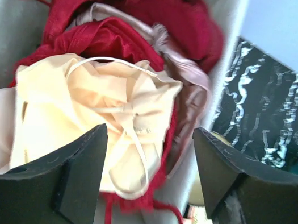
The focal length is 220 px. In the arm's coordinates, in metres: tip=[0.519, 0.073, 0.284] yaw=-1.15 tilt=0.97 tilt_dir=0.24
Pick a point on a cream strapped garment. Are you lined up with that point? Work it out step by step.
Cream strapped garment: pixel (86, 105)
Where the gripper would land, going straight down: (130, 125)
Offset right in the image ~ -0.046 m
Offset up in the image ~ 0.020 m
Image right, in the arm's axes = (cos(yaw), sin(yaw)) = (cos(-1.15), sin(-1.15)) = (0.408, -0.913)
Image up, in the arm's axes = (-sin(yaw), cos(yaw)) = (0.913, 0.408)
Move = offset right * image right + offset up * image up = -0.046 * (0.408, -0.913) + 0.020 * (0.913, 0.408) = (-0.001, 0.050) m
Goal = tip + move = (0.519, 0.073) + (-0.001, 0.050) = (0.518, 0.123) m
Length of the move = sqrt((-0.001)**2 + 0.050**2) = 0.050 m
Lined up (within 0.02 m)? 0.050 >= 0.02, so no
